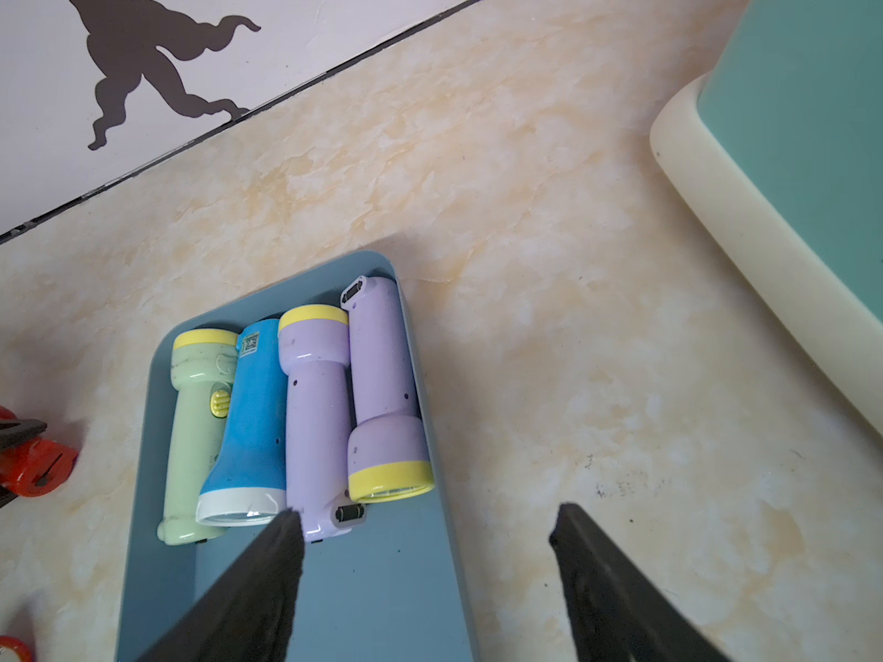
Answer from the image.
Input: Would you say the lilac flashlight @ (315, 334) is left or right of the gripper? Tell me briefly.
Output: For alignment with the lilac flashlight @ (315, 334), the direction of travel is left.
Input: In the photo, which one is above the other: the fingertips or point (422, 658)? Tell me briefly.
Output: The fingertips appear above point (422, 658) in the photo.
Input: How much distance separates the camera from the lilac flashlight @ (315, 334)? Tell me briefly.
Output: Relative to the camera, the lilac flashlight @ (315, 334) sits at a depth of 8.8 inches.
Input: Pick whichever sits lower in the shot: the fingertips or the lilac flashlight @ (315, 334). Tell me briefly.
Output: The fingertips are lower in the shot.
